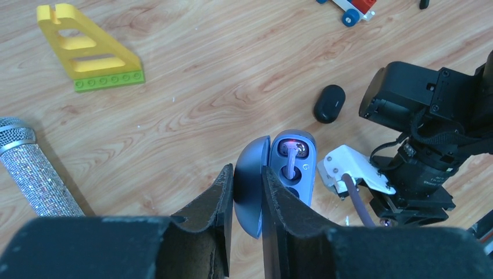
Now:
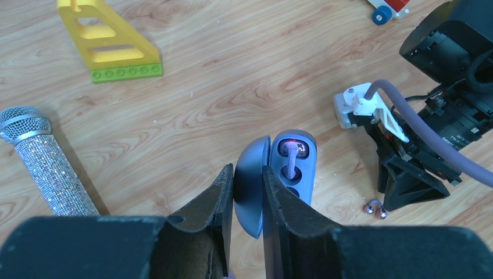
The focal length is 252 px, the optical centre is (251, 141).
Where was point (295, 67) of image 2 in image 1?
[271, 69]
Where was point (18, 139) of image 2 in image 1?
[3, 149]
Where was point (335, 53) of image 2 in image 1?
[309, 55]
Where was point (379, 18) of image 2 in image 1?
[348, 20]
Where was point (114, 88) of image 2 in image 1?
[97, 96]
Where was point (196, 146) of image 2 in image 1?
[180, 148]
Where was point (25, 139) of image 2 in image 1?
[10, 149]
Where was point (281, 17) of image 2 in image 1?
[256, 23]
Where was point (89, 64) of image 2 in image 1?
[72, 74]
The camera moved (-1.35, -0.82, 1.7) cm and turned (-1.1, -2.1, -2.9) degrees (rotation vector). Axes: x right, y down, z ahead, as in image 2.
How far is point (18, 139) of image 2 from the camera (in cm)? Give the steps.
Same point in image 1: (3, 149)
Lens distortion: small
Without the rotation = (3, 149) rotated by (1.1, 2.1, 2.9) degrees = (21, 132)
Disparity in y = 132 − 139 = -7 px, too small to triangulate
Depth by eye ≈ 29.3 cm
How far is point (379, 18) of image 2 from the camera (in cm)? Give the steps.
Same point in image 1: (348, 20)
Lens distortion: small
Without the rotation = (348, 20) rotated by (1.1, 2.1, 2.9) degrees = (366, 18)
Disparity in x = 366 − 379 = -13 px
Pixels from centre = 366 − 251 = 115 px
Depth = (focal length × move right − pixels from centre × move ahead) / disparity = (252 × (-1.35) − 115 × 1.7) / (-13) = (-340.2 − 195.5) / (-13) = -535.7 / (-13) = 41.2 cm
